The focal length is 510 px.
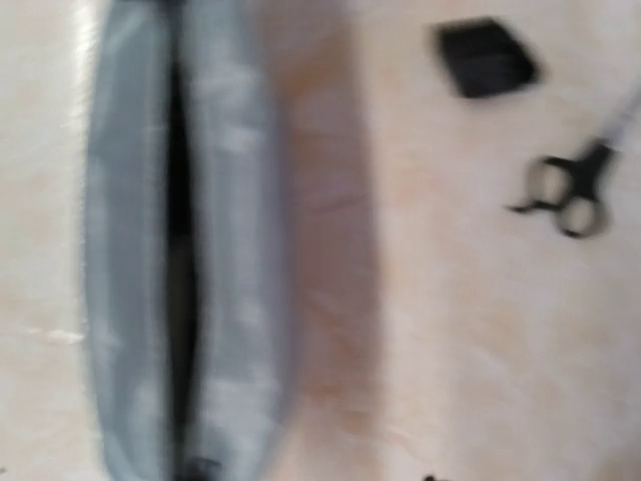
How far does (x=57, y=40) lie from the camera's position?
0.255m

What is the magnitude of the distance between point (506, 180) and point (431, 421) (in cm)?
13.7

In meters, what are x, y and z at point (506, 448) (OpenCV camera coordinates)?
(0.107, 0.117, 0.267)

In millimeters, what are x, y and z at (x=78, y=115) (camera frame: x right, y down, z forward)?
(-127, -67, 255)

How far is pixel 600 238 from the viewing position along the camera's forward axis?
0.275 meters

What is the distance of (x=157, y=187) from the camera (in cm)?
16.8

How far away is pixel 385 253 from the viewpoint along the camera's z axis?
26.5cm

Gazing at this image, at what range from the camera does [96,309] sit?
162mm

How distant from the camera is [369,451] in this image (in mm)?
261

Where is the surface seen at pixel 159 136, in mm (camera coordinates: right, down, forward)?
(-53, -35, 168)

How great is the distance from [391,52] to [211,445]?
21.6 cm

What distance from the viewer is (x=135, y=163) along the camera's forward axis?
168mm

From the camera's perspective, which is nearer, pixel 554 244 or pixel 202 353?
pixel 202 353

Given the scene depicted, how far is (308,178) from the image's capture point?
10.36 inches

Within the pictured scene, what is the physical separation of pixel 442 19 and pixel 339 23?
0.059 meters

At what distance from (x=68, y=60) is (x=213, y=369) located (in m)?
0.198

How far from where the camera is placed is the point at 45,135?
254mm

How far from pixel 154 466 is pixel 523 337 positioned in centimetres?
20.4

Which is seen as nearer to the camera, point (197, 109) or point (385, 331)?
point (197, 109)

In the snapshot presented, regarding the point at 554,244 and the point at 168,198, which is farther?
the point at 554,244

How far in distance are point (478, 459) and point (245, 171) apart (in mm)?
208
